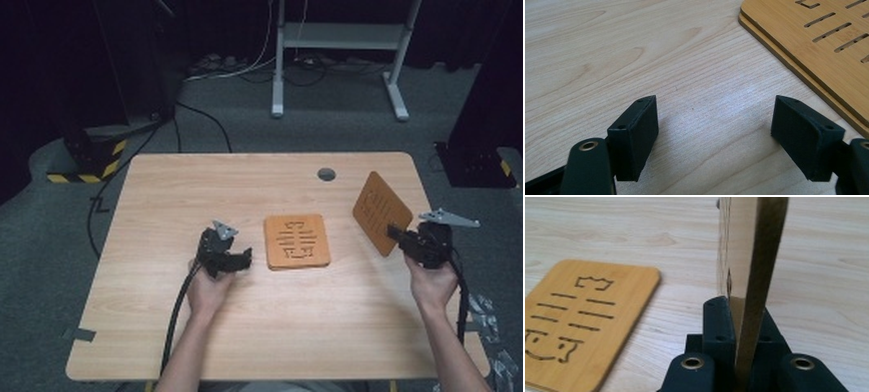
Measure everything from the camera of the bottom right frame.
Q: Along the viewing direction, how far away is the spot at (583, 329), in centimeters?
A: That's 24.7 centimeters.
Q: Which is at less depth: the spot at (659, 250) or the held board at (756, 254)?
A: That would be the held board at (756, 254).
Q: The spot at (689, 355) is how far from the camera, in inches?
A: 3.0 inches or so.
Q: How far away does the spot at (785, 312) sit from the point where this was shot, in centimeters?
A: About 22.4 centimeters from the camera.
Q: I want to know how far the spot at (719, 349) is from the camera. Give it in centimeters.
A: Roughly 8.0 centimeters.
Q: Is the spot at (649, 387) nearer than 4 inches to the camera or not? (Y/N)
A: N
